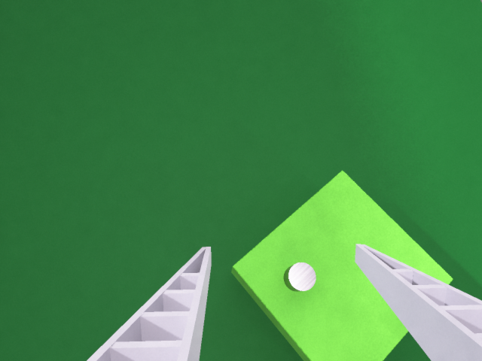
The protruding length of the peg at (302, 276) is 0.7 inches.
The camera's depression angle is 70 deg.
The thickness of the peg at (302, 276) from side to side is 0.6 inches.
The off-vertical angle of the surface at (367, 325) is 90 deg.
